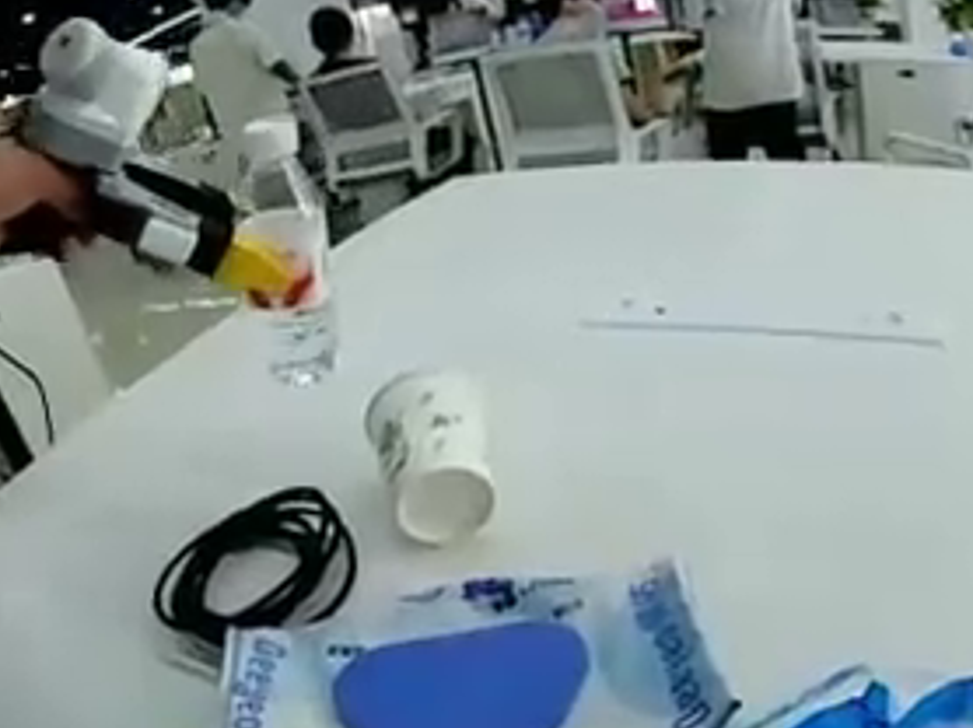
Does the bottle seen at (x=281, y=204) need to be pushed right or left to be horizontally centred in the photo?
right
Quick check: is the paper cup seen at (x=421, y=418) less than 10 cm wide?
yes
To get the bottle seen at (x=281, y=204) to the paper cup seen at (x=421, y=418), which way does it have to go in the frame: down or up?
down
